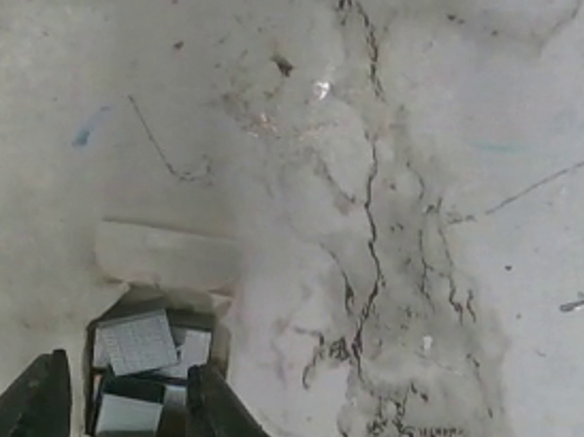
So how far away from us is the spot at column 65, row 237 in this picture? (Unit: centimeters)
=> Roughly 16.2 cm
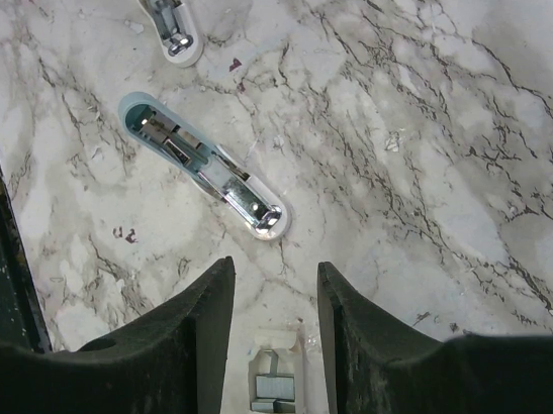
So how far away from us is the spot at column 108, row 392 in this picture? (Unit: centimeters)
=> Roughly 4.9 cm
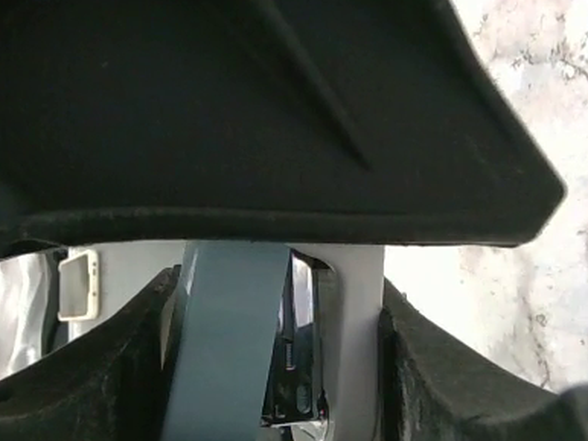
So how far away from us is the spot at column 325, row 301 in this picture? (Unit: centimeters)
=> Roughly 10.6 cm
